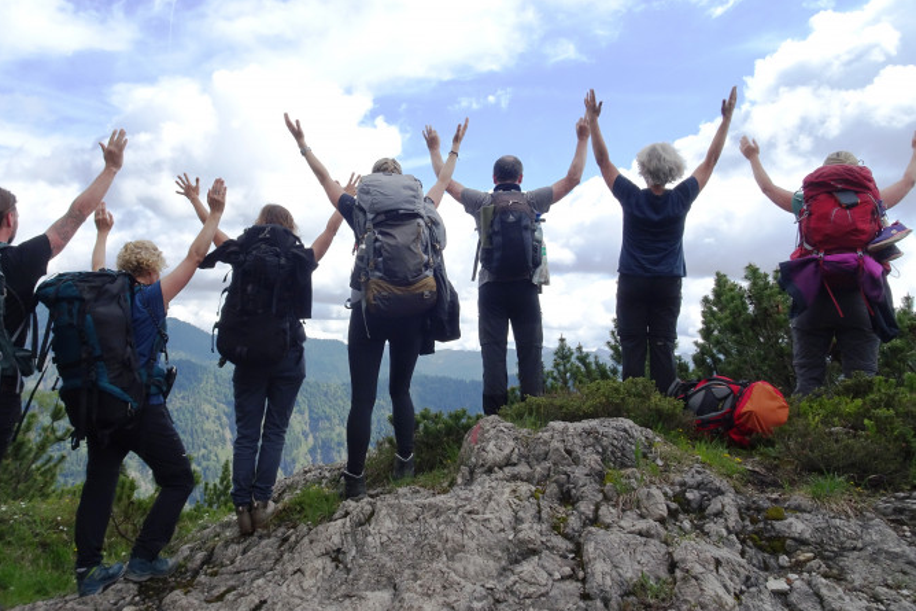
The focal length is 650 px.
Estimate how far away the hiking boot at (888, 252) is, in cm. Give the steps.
Edge pixels: (874, 258), (900, 250)
Real size: about 25.7 cm
Size in the image = sqrt((900 - 874)^2 + (258 - 250)^2) = 27 px
Depth = focal length * real size / size in the image = 650 * 25.7 / 27 = 618.7 cm
